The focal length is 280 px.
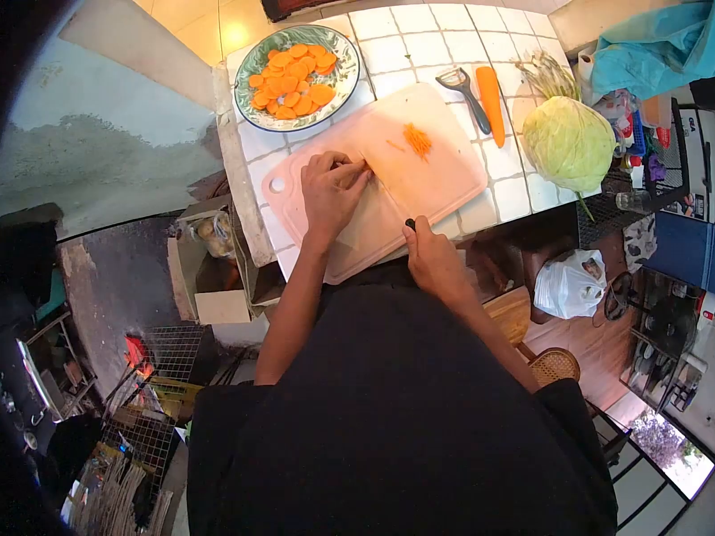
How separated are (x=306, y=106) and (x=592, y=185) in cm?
53.2

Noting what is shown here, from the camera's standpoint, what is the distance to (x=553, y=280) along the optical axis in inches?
38.33

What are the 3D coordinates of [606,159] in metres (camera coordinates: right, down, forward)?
(0.433, -0.203, 0.310)

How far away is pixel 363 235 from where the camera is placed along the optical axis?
46.6 cm

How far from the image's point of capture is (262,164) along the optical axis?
1.414 feet

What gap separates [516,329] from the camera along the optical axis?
1.14 metres

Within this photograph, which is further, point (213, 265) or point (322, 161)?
point (213, 265)

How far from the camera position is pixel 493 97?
0.38 metres

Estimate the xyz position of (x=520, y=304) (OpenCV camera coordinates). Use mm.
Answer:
(736, 169, 1089)

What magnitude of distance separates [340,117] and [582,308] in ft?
3.91

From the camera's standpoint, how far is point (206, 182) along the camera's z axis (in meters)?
0.88

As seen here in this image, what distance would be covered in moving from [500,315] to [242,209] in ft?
3.65

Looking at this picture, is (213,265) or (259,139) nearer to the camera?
(259,139)

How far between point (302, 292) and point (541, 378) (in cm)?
109.1

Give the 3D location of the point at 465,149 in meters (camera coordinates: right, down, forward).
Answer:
(0.182, -0.211, 0.424)

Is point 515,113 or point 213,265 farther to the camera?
point 213,265

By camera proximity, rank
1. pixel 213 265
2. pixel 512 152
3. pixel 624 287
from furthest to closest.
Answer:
pixel 624 287
pixel 213 265
pixel 512 152

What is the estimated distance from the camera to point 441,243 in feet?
1.29

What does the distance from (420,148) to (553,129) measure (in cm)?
24.0

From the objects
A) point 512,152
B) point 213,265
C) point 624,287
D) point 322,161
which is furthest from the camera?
point 624,287

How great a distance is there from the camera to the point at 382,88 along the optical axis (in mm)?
403

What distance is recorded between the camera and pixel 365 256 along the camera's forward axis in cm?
47.4

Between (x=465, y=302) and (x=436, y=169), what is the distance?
231mm
